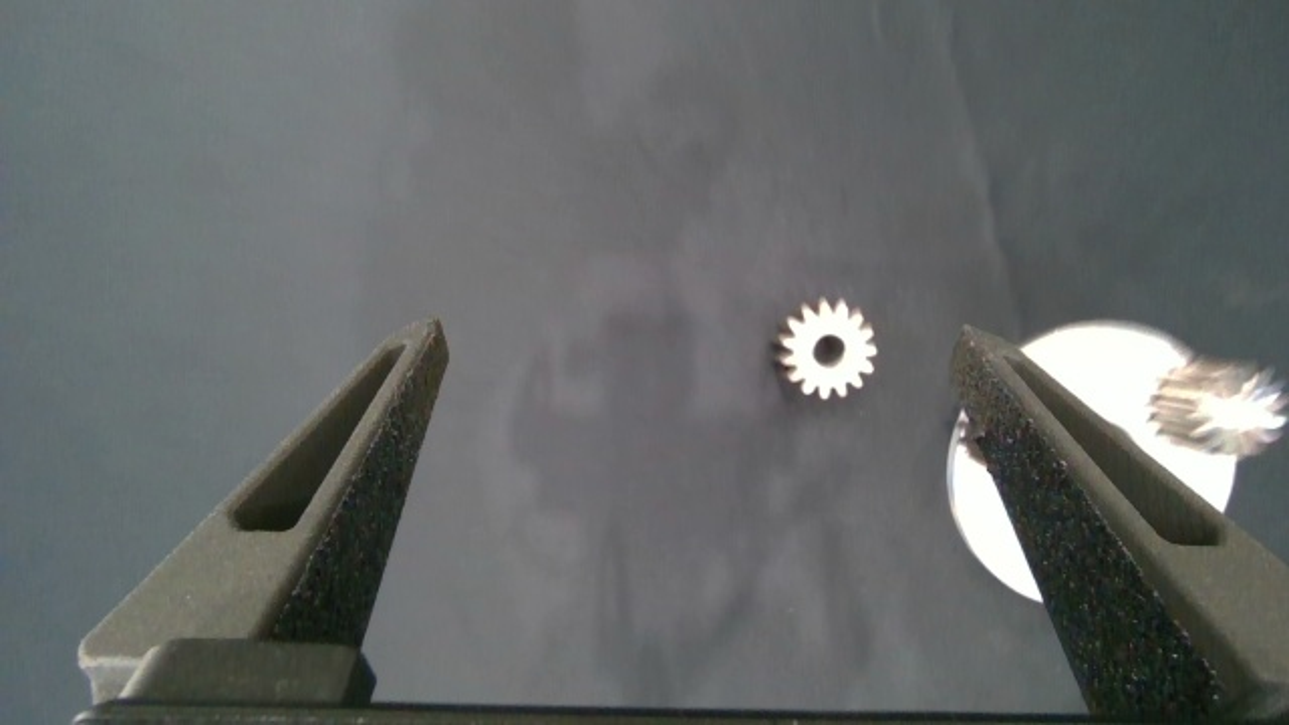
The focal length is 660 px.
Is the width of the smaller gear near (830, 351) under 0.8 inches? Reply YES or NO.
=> NO
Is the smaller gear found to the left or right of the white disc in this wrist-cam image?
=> left
